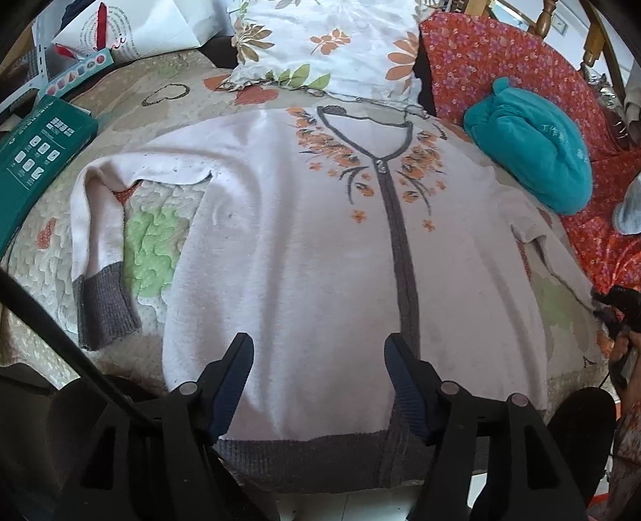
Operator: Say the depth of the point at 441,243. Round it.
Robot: roughly 26 cm
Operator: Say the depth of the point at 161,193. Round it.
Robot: roughly 24 cm
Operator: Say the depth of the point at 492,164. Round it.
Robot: roughly 43 cm
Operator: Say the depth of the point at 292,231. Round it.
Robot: roughly 24 cm
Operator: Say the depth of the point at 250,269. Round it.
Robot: roughly 21 cm
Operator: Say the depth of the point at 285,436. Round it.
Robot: roughly 15 cm
